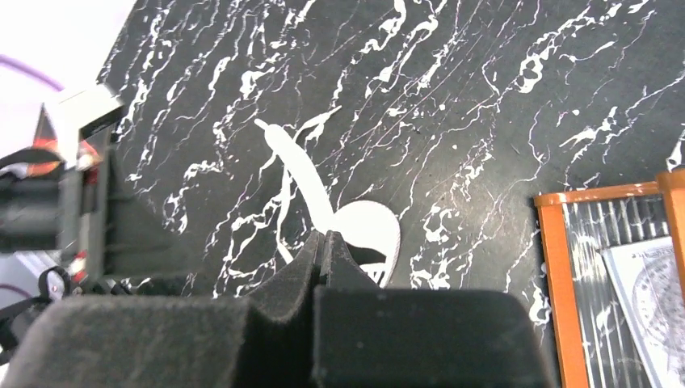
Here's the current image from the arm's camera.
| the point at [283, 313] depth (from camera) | 61 mm |
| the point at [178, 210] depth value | 499 mm |
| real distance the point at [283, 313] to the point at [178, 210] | 492 mm |
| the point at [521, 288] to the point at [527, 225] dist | 68 mm |
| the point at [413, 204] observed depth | 405 mm |
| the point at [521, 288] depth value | 368 mm |
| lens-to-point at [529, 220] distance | 370 mm |
